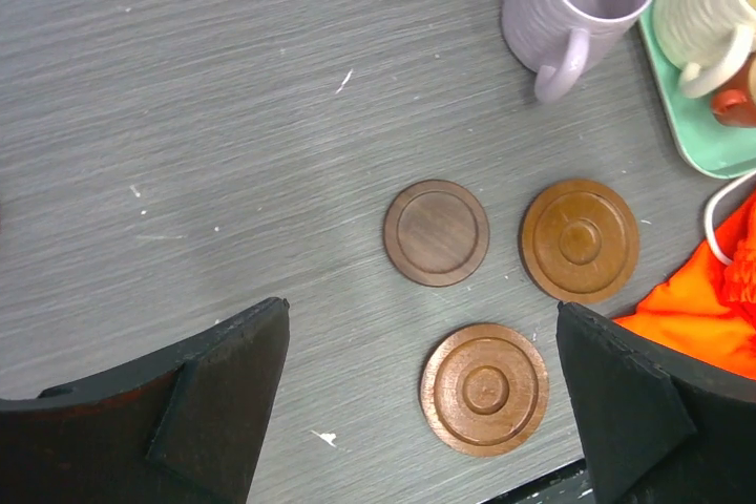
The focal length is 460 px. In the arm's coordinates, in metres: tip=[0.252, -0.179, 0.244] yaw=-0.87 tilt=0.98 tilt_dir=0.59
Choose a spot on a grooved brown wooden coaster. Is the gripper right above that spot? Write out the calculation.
Grooved brown wooden coaster: at (579, 244)
Where the gripper would land: (379, 304)
Gap right in the image ≈ 0.173 m
Gap up in the image ≈ 0.052 m
Image right, in the arm's axes = (cos(yaw), sin(yaw)) = (cos(-0.87), sin(-0.87)) = (0.645, -0.764)
Image up, in the arm's axes = (-sin(yaw), cos(yaw)) = (0.764, 0.645)
Move = gap right · image right + gap up · image up = 0.173 · (0.645, -0.764) + 0.052 · (0.764, 0.645) = (0.151, -0.099) m
Goal = tip + move = (0.252, -0.179) + (0.151, -0.099) = (0.403, -0.278) m
Length of the move = √(0.151² + (-0.099)²) = 0.181 m
Lined up (within 0.02 m)? 0.181 ≥ 0.02, so no
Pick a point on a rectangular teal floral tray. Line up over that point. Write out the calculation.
Rectangular teal floral tray: at (725, 151)
Where the gripper would land: (379, 304)
Gap right in the image ≈ 0.326 m
Gap up in the image ≈ 0.143 m
Image right, in the arm's axes = (cos(yaw), sin(yaw)) = (cos(-0.87), sin(-0.87)) = (0.645, -0.764)
Image up, in the arm's axes = (-sin(yaw), cos(yaw)) = (0.764, 0.645)
Move = gap right · image right + gap up · image up = 0.326 · (0.645, -0.764) + 0.143 · (0.764, 0.645) = (0.320, -0.157) m
Goal = tip + move = (0.252, -0.179) + (0.320, -0.157) = (0.572, -0.336) m
Length of the move = √(0.320² + (-0.157)²) = 0.356 m
Lined up already (within 0.02 m)? 0.356 ≥ 0.02, so no
